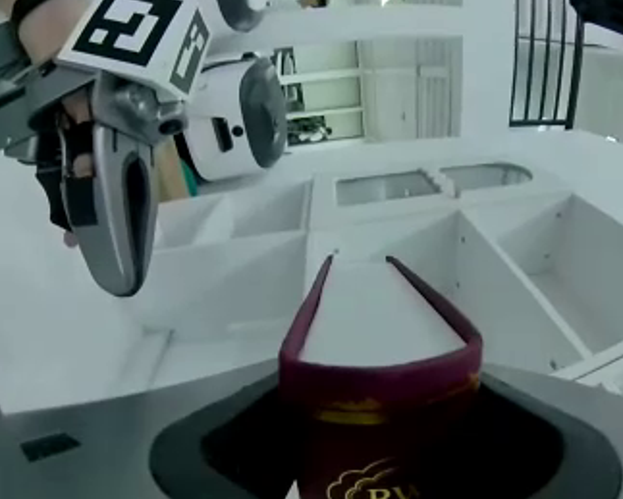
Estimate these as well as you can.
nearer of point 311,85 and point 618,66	point 618,66
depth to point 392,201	2.0 feet
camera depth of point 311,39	5.8 feet
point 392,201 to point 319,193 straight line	0.6 feet
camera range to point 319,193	2.4 feet
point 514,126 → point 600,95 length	4.3 feet
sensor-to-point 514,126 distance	6.9 feet
